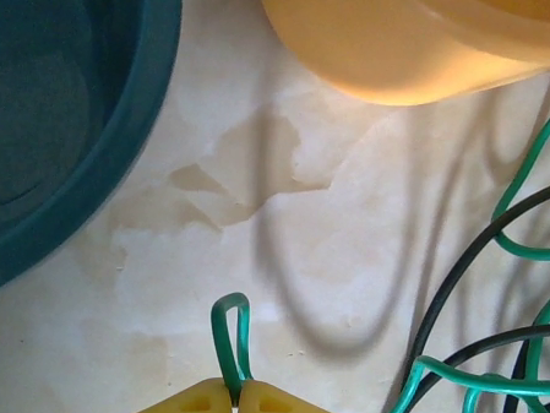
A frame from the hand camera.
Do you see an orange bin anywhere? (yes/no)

yes

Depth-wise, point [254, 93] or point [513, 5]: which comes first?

point [254, 93]

